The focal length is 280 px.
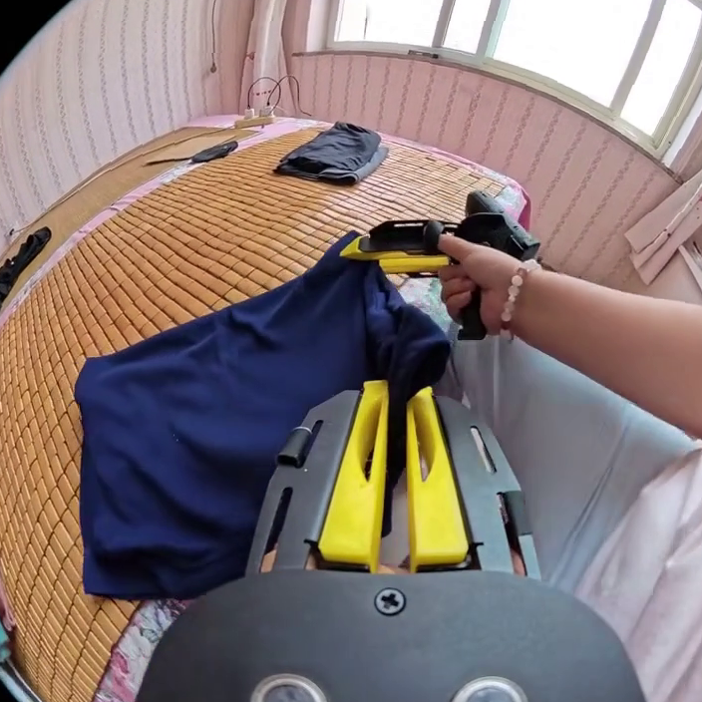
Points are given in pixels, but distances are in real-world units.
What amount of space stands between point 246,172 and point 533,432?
90.9cm

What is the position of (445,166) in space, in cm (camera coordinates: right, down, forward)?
(28.0, -61.6, 78.1)

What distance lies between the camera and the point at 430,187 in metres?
0.66

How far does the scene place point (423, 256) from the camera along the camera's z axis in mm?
279

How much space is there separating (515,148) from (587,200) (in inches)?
18.16

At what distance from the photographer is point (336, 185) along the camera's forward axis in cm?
63.1

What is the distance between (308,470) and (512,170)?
1691 millimetres

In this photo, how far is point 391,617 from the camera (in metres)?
0.04

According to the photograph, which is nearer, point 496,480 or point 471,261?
point 496,480

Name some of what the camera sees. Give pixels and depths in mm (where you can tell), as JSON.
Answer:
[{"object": "dark blue short sleeve", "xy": [208, 433]}, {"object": "bamboo mat", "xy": [169, 232], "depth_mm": 530}]

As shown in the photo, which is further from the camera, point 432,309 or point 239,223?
point 239,223

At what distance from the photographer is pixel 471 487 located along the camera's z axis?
0.07 m

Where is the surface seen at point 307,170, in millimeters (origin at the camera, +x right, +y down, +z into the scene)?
(-129, -475, 664)

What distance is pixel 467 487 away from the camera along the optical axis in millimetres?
66

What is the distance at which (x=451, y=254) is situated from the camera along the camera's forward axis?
26.0 cm

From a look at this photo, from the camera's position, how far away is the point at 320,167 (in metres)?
0.65

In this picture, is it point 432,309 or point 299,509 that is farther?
point 432,309

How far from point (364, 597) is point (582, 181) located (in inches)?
66.86
